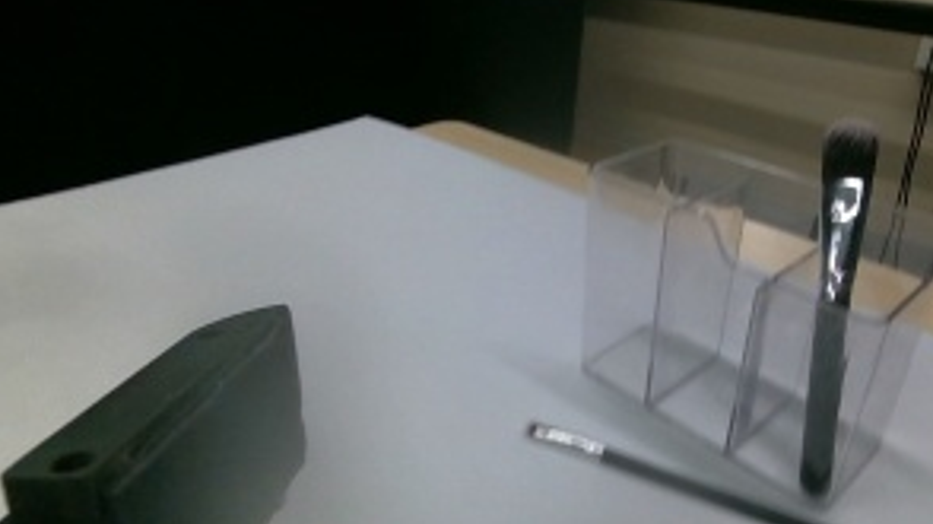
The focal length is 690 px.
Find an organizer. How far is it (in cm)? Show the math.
Pixel: (702, 309)
Opposite edges: (694, 432), (783, 170)
Span in pixels = √((783 - 694)² + (432 - 170)²) = 277 px
True span ≈ 11.3 cm
Distance = focal length · true span / span in pixels = 690 · 11.3 / 277 = 28.1 cm
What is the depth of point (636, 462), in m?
0.274
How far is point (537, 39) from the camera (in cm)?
137.8
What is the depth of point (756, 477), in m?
0.270
